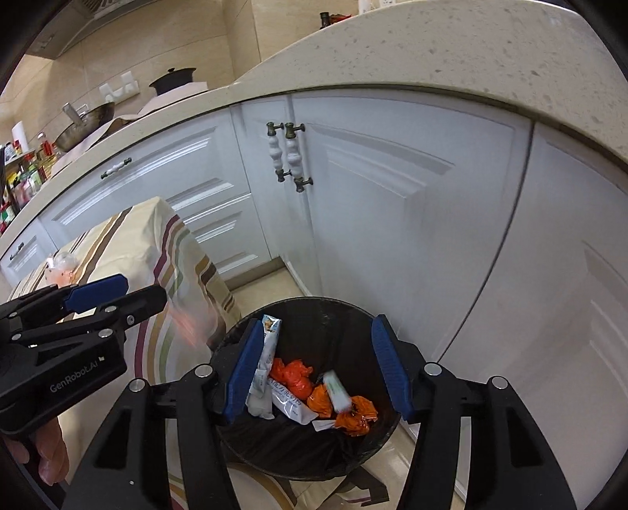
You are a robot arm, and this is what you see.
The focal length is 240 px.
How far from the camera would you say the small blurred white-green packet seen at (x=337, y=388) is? 345 millimeters.
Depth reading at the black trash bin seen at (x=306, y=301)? 375 millimeters.
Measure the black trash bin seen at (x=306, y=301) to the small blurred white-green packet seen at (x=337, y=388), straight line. 150 millimeters.
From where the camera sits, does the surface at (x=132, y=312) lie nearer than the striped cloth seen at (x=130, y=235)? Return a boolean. True
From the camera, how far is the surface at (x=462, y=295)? 186 millimeters.
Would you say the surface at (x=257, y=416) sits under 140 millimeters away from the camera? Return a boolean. False
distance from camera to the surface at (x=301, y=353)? 391 millimeters.
